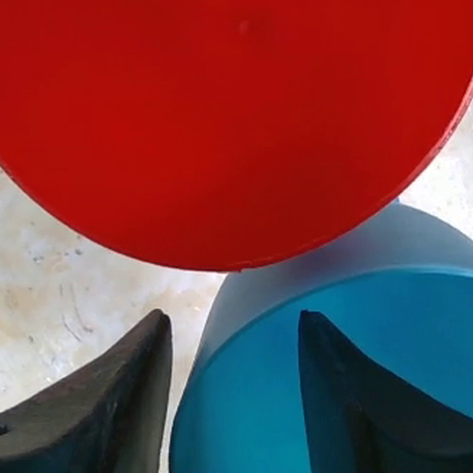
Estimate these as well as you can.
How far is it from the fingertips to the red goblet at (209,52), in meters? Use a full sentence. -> Distance from the claw tips to the red goblet at (209,52) is estimated at 0.081 m.
